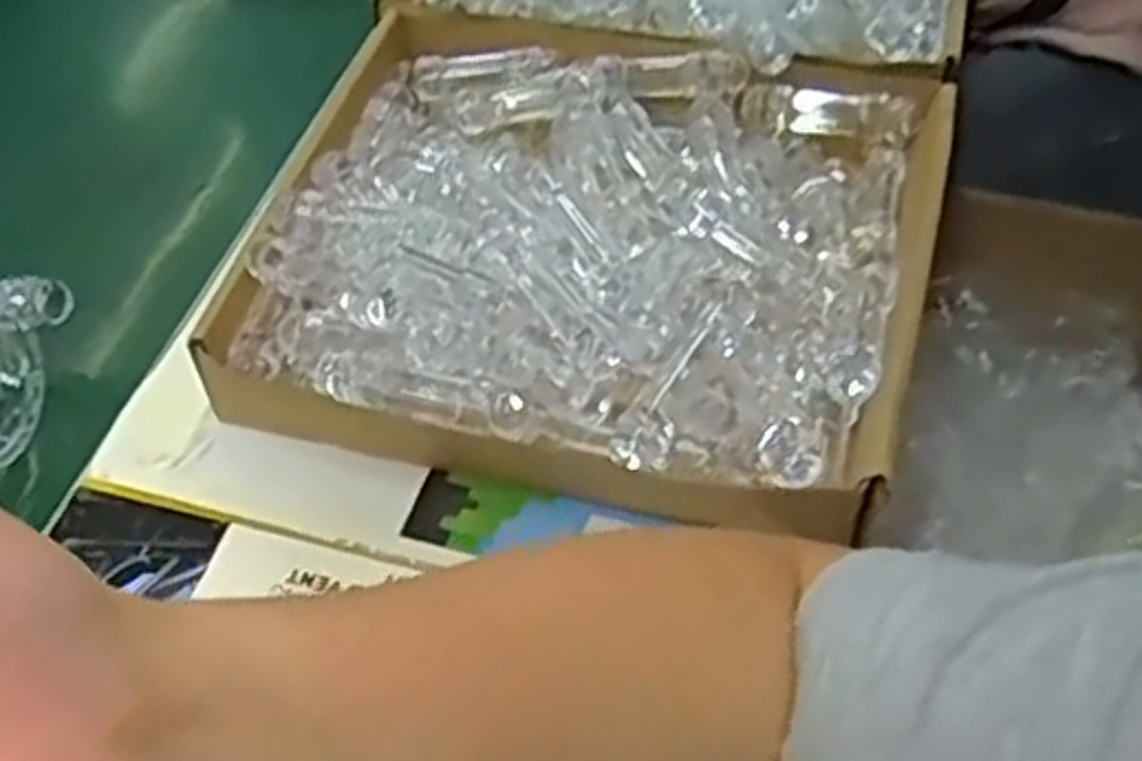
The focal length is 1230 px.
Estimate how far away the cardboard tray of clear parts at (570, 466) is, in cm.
60.1
